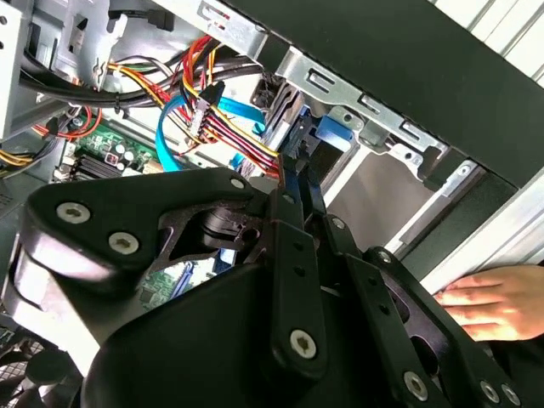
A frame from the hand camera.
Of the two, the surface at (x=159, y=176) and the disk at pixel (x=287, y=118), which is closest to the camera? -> Should be the surface at (x=159, y=176).
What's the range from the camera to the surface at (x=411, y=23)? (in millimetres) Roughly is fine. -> 120 mm from the camera.
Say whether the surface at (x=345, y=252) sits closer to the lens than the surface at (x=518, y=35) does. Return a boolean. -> true
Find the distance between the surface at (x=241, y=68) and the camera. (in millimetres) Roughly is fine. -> 224 mm.
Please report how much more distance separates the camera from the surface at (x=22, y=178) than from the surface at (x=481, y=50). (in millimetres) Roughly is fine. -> Looks like 209 mm.
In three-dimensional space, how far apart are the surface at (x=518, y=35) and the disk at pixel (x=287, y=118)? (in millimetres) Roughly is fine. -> That's roughly 241 mm.
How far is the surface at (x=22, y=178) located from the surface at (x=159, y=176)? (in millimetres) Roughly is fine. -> My estimate is 322 mm.
